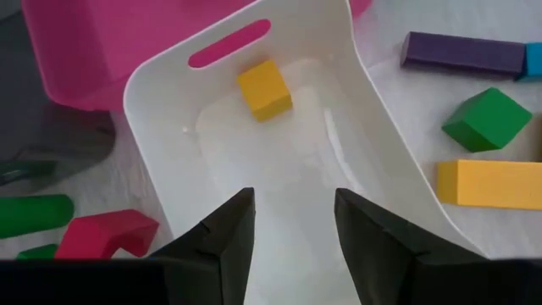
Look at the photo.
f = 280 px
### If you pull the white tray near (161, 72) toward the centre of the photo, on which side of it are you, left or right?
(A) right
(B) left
A

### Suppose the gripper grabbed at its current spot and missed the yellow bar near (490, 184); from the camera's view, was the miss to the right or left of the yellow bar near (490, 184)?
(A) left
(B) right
A

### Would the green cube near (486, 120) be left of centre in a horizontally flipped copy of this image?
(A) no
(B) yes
B

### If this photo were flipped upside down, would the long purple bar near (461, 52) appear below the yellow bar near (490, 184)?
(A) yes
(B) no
A

